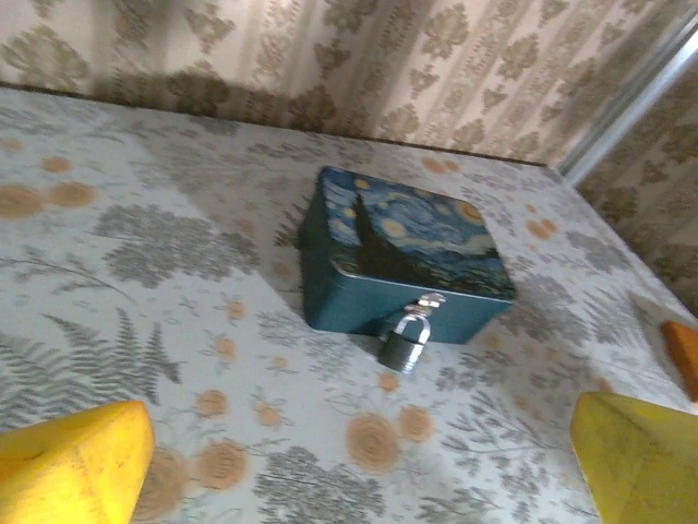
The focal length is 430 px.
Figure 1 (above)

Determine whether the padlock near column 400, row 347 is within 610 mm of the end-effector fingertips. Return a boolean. True
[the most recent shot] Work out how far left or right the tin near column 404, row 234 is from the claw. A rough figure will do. 40 mm right
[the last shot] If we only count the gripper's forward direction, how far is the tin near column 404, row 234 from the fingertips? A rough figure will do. 265 mm
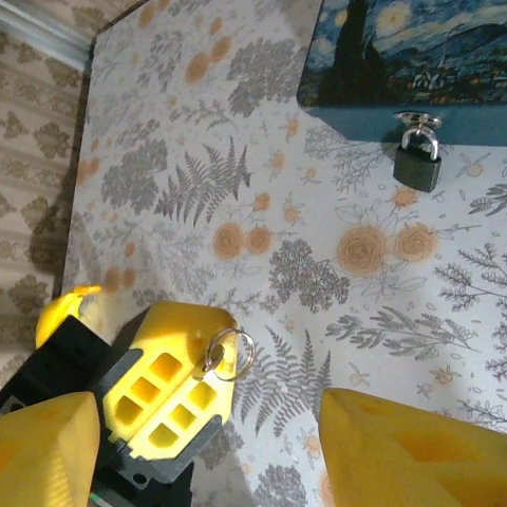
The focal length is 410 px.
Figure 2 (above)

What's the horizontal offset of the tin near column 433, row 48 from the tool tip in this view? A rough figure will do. 141 mm right
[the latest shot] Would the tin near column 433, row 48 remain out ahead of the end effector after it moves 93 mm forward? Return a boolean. True
